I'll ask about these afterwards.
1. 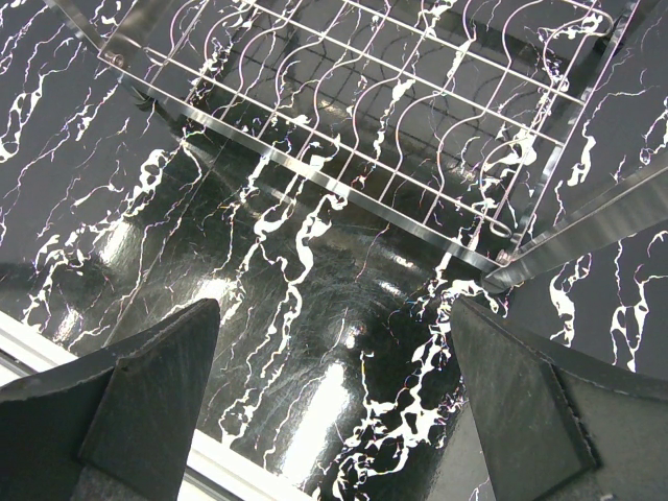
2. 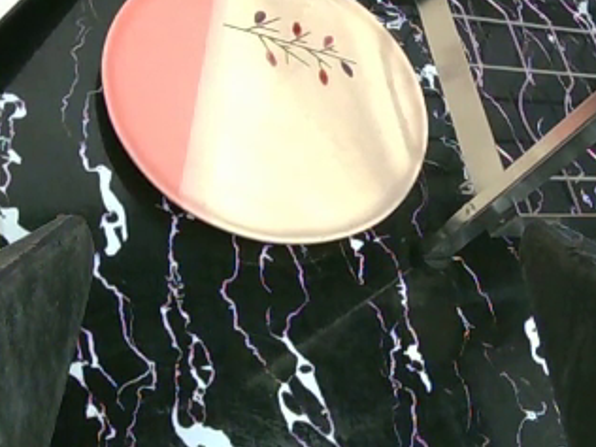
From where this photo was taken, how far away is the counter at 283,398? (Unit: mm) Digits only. 390
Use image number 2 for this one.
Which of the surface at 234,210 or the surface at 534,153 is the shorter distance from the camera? surface at 534,153
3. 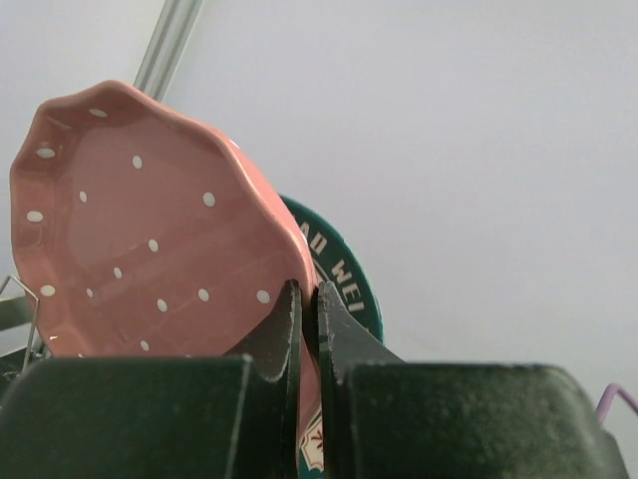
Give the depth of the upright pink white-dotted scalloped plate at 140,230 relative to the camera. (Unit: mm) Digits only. 179
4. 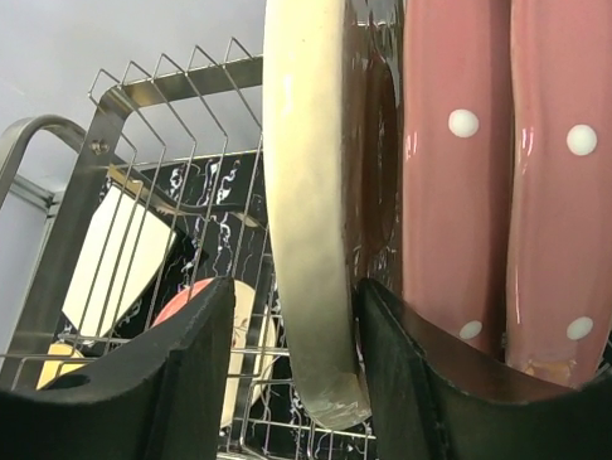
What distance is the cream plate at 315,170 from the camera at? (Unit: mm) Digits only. 102
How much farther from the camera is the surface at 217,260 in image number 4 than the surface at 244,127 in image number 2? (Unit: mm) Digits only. 305
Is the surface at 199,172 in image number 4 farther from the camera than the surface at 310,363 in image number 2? yep
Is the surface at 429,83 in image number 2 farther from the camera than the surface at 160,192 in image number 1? yep
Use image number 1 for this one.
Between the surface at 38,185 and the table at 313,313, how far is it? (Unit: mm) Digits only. 303
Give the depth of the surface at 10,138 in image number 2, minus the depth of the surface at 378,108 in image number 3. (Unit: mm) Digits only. -104
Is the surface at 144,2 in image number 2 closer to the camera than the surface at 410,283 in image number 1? nope
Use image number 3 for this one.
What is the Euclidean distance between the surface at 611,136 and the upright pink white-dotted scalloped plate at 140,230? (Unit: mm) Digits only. 501
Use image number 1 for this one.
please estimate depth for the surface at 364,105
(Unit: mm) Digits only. 389
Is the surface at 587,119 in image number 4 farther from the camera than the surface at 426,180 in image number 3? nope
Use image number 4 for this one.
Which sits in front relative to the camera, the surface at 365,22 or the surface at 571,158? surface at 571,158
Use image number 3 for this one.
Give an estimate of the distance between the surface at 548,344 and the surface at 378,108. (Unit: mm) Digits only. 374
